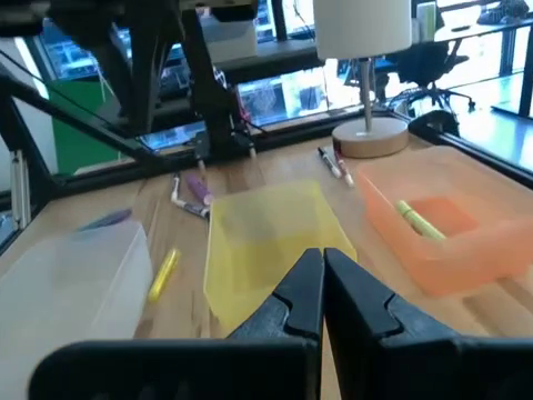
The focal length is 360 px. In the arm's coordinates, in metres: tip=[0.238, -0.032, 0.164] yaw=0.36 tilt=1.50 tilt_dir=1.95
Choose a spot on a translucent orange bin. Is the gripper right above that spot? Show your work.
Translucent orange bin: at (462, 236)
Spot straight below the gripper: below the picture
Offset right in the picture ≈ 0.111 m
Offset up in the picture ≈ 0.161 m
Picture right, in the arm's axes = (cos(yaw), sin(yaw)) = (cos(0.36), sin(0.36)) = (0.936, 0.352)
Picture up, in the arm's axes = (-sin(yaw), cos(yaw)) = (-0.352, 0.936)
Move = offset right × picture right + offset up × picture up = 0.111 × (0.936, 0.352) + 0.161 × (-0.352, 0.936) = (0.047, 0.190) m
Target = tip + move = (0.238, -0.032) + (0.047, 0.190) = (0.285, 0.158) m
Length of the move = √(0.047² + 0.190²) = 0.196 m
Lined up (within 0.02 m)? 0.196 ≥ 0.02, so no
